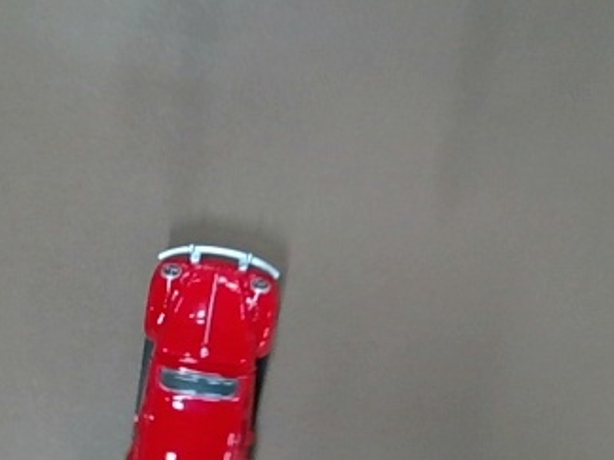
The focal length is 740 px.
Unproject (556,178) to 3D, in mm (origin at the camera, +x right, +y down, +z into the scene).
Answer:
(89, -18, 274)

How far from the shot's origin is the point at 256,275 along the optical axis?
25.4 cm

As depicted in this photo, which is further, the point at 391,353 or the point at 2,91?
the point at 391,353

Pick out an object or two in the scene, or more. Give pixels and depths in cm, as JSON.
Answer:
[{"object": "toy", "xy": [199, 398], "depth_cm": 24.0}]

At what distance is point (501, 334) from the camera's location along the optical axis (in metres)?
0.28

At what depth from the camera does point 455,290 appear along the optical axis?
27.6cm

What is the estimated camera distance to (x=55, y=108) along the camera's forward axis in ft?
0.84

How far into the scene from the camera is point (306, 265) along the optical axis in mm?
271

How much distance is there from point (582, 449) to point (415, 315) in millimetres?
85

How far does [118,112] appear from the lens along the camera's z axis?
0.26 metres

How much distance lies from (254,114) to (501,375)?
0.13m

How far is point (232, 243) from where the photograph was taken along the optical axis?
0.27m

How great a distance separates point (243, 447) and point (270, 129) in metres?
0.11

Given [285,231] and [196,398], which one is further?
[285,231]

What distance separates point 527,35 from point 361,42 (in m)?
0.06

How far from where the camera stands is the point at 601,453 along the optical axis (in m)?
0.29

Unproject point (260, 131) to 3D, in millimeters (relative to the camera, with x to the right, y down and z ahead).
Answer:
(-17, -35, 264)
